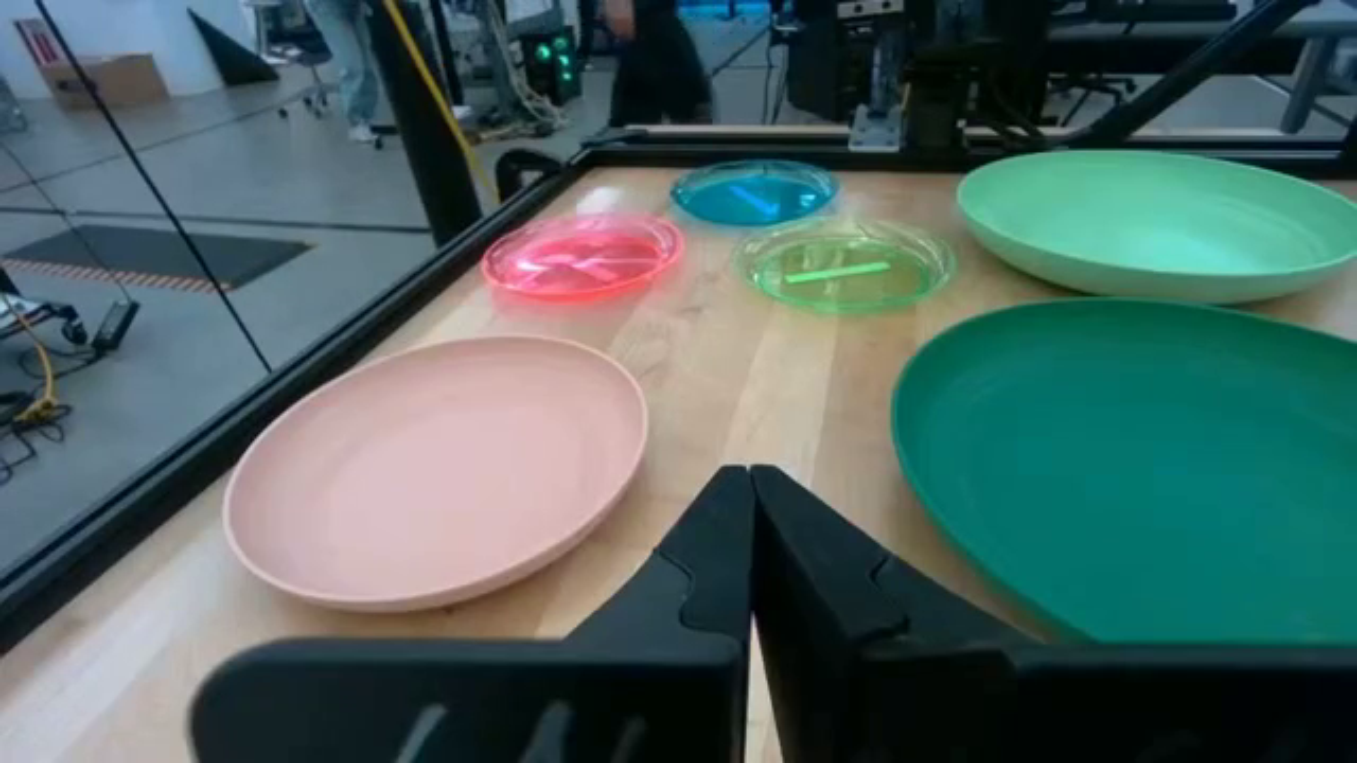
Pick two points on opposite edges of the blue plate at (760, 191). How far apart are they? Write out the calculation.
Actual size ~ 15.8 cm
Opposite edges: (673, 193), (834, 193)
Size in pixels = 834 - 673 = 161 px
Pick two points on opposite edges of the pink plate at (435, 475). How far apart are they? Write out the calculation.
Actual size ~ 20.2 cm
Opposite edges: (227, 535), (645, 416)
Size in pixels = sqrt((645 - 227)**2 + (535 - 416)**2) = 435 px
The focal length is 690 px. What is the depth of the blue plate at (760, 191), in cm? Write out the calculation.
Depth = focal length * actual size / size in pixels = 690 * 15.8 / 161 = 67.7 cm
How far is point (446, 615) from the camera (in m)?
0.286
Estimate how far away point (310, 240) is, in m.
3.442
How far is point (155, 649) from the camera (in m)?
0.280
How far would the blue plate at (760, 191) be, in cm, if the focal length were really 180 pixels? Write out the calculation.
Depth = focal length * actual size / size in pixels = 180 * 15.8 / 161 = 17.7 cm
